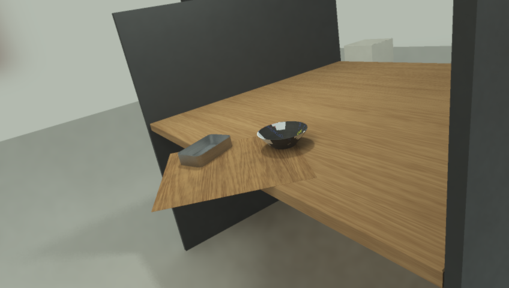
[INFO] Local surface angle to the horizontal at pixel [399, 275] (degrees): 0
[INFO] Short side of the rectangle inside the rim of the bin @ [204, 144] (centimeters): 7
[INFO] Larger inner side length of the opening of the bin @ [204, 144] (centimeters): 13
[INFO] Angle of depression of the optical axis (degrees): 21
